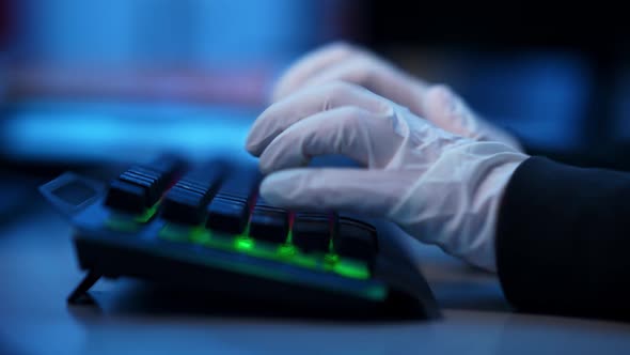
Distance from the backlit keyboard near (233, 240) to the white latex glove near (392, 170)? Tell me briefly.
Estimated: 86 mm.
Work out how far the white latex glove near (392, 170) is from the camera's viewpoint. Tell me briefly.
I'd estimate 451 mm.
